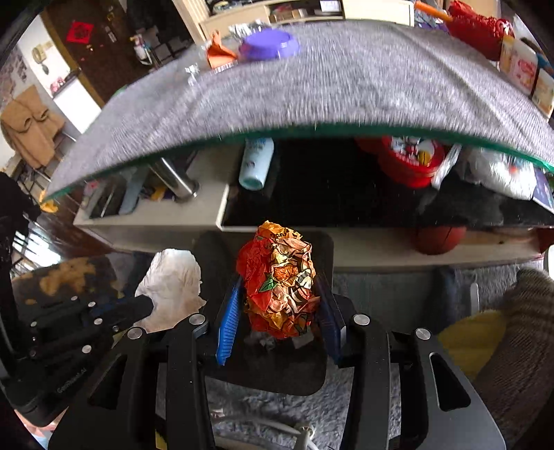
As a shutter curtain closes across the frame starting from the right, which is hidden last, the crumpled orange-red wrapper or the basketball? the crumpled orange-red wrapper
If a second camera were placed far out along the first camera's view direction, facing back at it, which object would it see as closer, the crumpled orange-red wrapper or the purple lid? the purple lid
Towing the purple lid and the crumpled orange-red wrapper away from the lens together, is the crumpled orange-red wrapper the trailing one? yes
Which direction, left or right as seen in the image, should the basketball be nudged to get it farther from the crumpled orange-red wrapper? right
